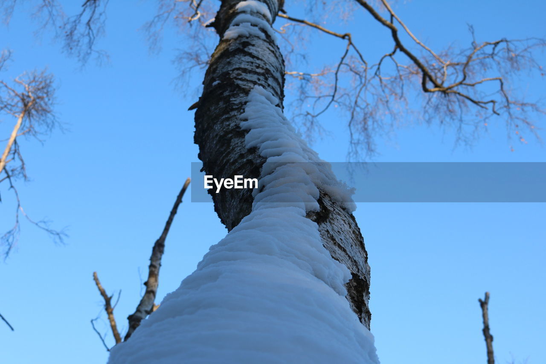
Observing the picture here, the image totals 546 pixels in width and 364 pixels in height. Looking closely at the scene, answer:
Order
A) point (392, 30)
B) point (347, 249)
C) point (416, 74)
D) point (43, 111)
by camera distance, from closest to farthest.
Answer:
1. point (347, 249)
2. point (392, 30)
3. point (416, 74)
4. point (43, 111)

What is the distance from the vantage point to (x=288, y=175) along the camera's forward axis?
3.62ft

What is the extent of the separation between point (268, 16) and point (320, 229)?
6.36ft

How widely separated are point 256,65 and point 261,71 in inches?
1.5

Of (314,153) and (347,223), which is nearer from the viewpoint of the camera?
(347,223)

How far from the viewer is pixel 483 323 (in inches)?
143

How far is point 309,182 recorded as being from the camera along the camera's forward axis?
1.09 meters

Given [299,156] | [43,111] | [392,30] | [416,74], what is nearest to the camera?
[299,156]

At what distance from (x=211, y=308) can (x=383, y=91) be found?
4.38m

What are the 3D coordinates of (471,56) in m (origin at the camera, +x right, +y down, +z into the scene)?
(1.88, -1.20, 3.60)

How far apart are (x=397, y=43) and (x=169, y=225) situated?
103 inches

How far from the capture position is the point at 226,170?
1339 mm

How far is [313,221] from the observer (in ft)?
3.19

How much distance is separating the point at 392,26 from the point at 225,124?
7.84ft

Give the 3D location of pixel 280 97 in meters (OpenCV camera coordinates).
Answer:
(0.04, -0.43, 1.94)

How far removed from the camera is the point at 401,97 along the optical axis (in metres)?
4.58

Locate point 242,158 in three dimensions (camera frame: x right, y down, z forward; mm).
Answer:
(-104, -81, 1278)

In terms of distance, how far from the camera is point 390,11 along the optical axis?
3295 mm

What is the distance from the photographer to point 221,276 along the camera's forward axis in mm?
662

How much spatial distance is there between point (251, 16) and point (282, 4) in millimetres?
1370

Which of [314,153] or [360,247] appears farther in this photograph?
[314,153]

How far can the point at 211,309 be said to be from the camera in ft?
1.82

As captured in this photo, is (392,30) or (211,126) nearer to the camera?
(211,126)
